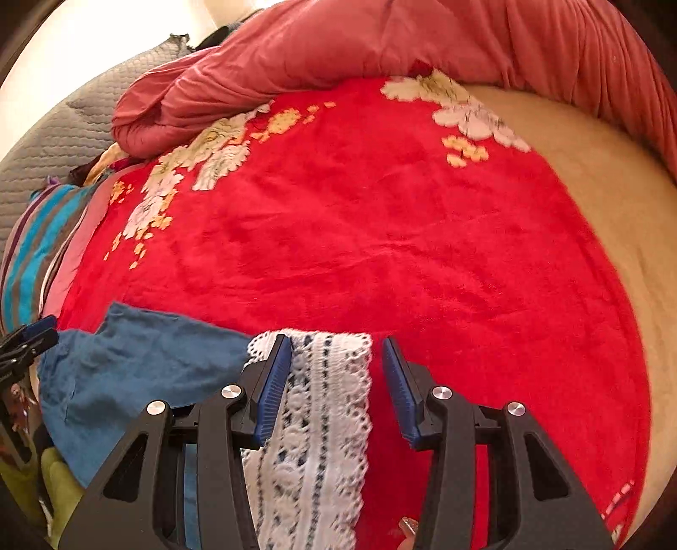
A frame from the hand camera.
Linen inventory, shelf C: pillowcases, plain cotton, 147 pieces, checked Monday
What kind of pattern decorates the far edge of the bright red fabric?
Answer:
Pale flowers
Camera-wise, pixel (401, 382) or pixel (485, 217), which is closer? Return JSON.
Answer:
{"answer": "pixel (401, 382)"}
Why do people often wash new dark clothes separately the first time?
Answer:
The dye may run onto other clothes.
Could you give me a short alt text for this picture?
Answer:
Black gripper jaws reach toward a blue cloth with white lace trim lying on a red floral blanket.
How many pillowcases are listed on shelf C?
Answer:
147 pieces
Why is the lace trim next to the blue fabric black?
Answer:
It isn't black; the lace is white.
